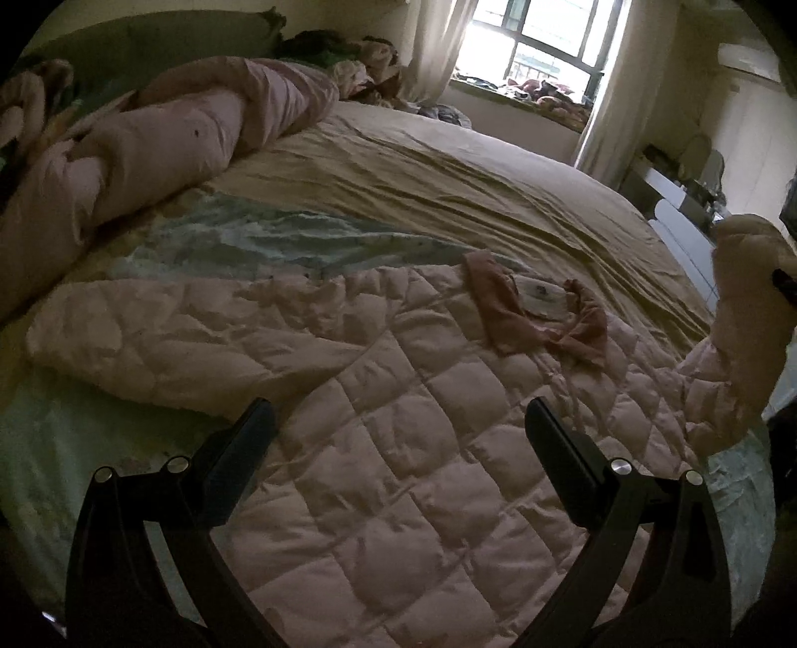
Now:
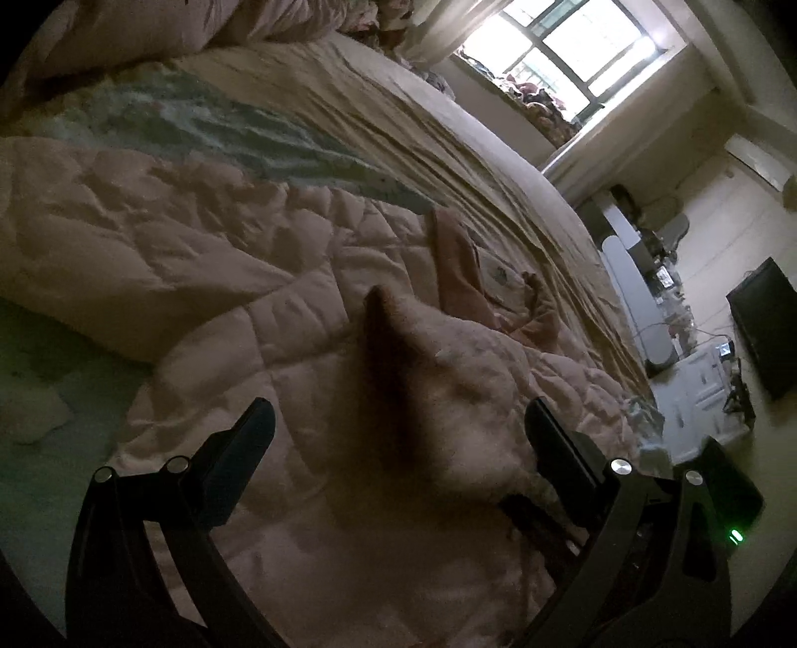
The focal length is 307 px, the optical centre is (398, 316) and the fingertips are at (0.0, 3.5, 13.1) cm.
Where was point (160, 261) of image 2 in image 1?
[267, 359]
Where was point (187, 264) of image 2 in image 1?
[287, 357]
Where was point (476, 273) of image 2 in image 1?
[515, 300]
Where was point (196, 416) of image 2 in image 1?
[313, 453]
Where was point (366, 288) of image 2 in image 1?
[422, 341]
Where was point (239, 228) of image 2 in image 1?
[317, 322]
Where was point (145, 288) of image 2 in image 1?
[262, 380]
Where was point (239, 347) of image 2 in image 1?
[336, 405]
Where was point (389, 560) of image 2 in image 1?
[461, 538]
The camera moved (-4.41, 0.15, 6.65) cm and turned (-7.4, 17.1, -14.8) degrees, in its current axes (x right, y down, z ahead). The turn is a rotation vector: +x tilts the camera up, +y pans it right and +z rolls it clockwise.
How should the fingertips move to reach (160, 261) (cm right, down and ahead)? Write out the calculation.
Match in image 1: (267, 359)
Lens distortion: too large to triangulate
Depth by eye ≈ 13.6 cm
Right of the camera ≈ -13.8 cm
Down from the camera ≈ -3.2 cm
From the fingertips = (right, down, depth) − fingertips = (-13.8, -3.2, 13.6) − (0.0, 3.5, 13.1) = (-13.8, -6.7, 0.5) cm
Between the fingers? no
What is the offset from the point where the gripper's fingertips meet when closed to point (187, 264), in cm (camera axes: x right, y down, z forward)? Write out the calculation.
Match in image 1: (287, 357)
Lens distortion: too large to triangulate
Depth by eye ≈ 14.7 cm
Right of the camera ≈ -12.4 cm
Down from the camera ≈ -3.1 cm
From the fingertips = (right, down, depth) − fingertips = (-12.4, -3.1, 14.7) − (0.0, 3.5, 13.1) = (-12.4, -6.6, 1.6) cm
Between the fingers? no
